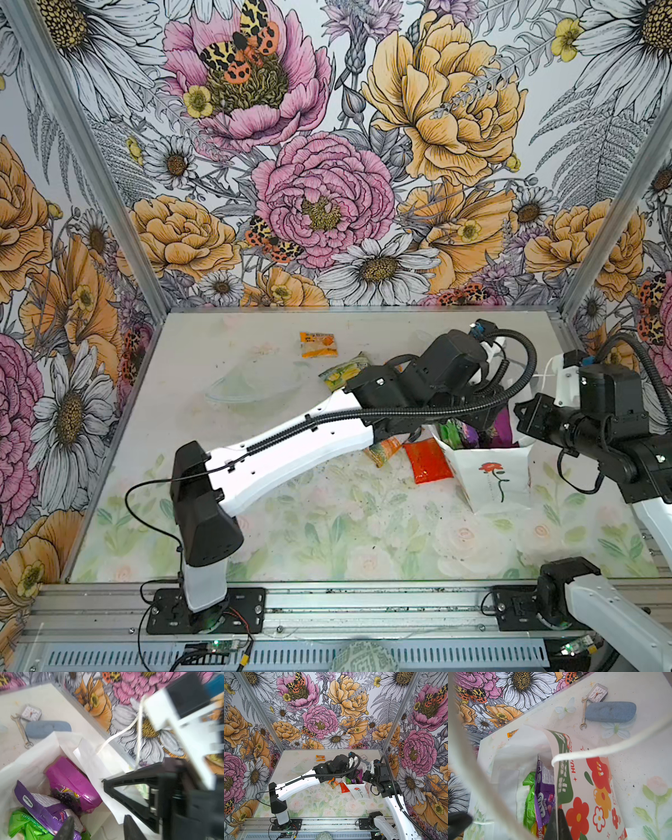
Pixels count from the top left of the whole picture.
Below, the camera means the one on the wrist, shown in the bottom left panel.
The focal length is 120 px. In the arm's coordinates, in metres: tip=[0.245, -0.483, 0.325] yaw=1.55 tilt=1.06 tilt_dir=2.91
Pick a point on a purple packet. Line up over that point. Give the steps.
Purple packet: at (45, 809)
Going straight down, the gripper lands at: (61, 831)
Error right in the image ≈ -0.047 m
Error up in the image ≈ 0.026 m
Image right, in the arm's axes = (cos(yaw), sin(yaw)) = (cos(1.55), sin(1.55)) = (0.021, 1.000)
Image up, in the arm's axes = (-sin(yaw), cos(yaw)) = (-1.000, 0.021)
Move = error right × image right + error up × image up = -0.047 × (0.021, 1.000) + 0.026 × (-1.000, 0.021) = (-0.027, -0.046) m
Goal = tip + move = (0.245, -0.483) + (-0.027, -0.046) = (0.218, -0.529) m
Length of the move = √((-0.027)² + (-0.046)²) = 0.053 m
Lined up to begin with (within 0.02 m)? 0.053 ≥ 0.02, so no
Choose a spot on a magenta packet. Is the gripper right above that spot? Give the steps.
Magenta packet: at (70, 782)
Going straight down, the gripper lands at: (61, 831)
Error right in the image ≈ -0.010 m, after correcting for the viewing angle (in raw pixels, the point is right of the landing spot)
Error up in the image ≈ 0.082 m
Image right, in the arm's axes = (cos(yaw), sin(yaw)) = (cos(1.55), sin(1.55)) = (0.021, 1.000)
Image up, in the arm's axes = (-sin(yaw), cos(yaw)) = (-1.000, 0.021)
Move = error right × image right + error up × image up = -0.010 × (0.021, 1.000) + 0.082 × (-1.000, 0.021) = (-0.082, -0.008) m
Goal = tip + move = (0.245, -0.483) + (-0.082, -0.008) = (0.163, -0.491) m
Length of the move = √((-0.082)² + (-0.008)²) = 0.082 m
Lined up (within 0.02 m)? 0.082 ≥ 0.02, so no
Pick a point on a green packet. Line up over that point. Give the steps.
Green packet: at (28, 832)
Going straight down, the gripper lands at: (61, 831)
Error right in the image ≈ -0.066 m
Error up in the image ≈ -0.004 m
Image right, in the arm's axes = (cos(yaw), sin(yaw)) = (cos(1.55), sin(1.55)) = (0.021, 1.000)
Image up, in the arm's axes = (-sin(yaw), cos(yaw)) = (-1.000, 0.021)
Move = error right × image right + error up × image up = -0.066 × (0.021, 1.000) + (-0.004) × (-1.000, 0.021) = (0.003, -0.066) m
Goal = tip + move = (0.245, -0.483) + (0.003, -0.066) = (0.248, -0.549) m
Length of the move = √(0.003² + (-0.066)²) = 0.066 m
Lined up to begin with (within 0.02 m)? 0.066 ≥ 0.02, so no
